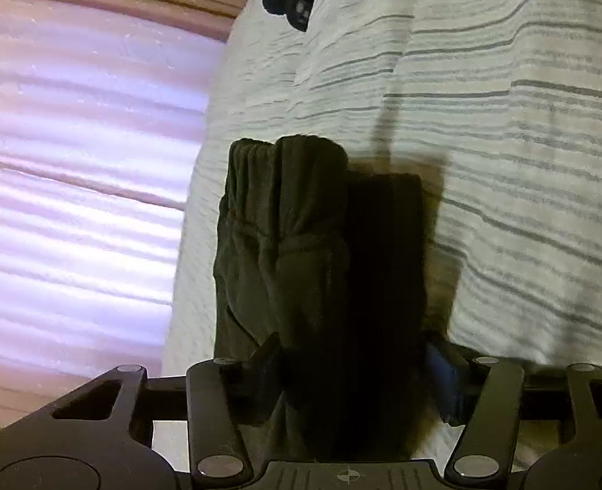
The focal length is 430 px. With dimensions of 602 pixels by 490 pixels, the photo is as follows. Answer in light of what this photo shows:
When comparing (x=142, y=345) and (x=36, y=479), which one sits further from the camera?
(x=142, y=345)

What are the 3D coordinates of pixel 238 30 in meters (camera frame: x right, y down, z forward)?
(-0.196, -0.621, 1.146)

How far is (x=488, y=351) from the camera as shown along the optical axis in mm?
122

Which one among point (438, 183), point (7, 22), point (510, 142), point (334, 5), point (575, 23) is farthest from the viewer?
point (7, 22)

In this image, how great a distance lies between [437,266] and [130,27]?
216.9cm

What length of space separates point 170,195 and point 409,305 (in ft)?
6.602

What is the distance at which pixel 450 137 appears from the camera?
0.514 feet

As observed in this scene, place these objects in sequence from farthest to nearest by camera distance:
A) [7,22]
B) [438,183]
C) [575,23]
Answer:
[7,22] → [438,183] → [575,23]

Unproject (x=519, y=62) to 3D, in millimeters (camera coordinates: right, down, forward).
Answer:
(69, -59, 118)

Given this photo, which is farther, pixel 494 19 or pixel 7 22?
pixel 7 22

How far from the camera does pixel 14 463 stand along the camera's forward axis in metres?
0.051

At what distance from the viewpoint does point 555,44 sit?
10.2 cm

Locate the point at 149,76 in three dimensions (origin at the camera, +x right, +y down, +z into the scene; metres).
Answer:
(-0.749, -0.802, 1.897)

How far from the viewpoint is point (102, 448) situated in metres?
0.060

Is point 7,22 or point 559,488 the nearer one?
point 559,488

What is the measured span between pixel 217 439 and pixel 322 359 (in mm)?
73

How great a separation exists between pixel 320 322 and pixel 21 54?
91.44 inches

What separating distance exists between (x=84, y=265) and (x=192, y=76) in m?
1.057

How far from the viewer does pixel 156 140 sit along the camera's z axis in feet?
6.458

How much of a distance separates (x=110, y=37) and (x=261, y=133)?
68.45 inches

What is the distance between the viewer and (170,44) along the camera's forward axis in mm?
1888

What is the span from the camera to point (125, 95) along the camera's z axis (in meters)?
1.887

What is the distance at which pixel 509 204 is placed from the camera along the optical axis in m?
0.120
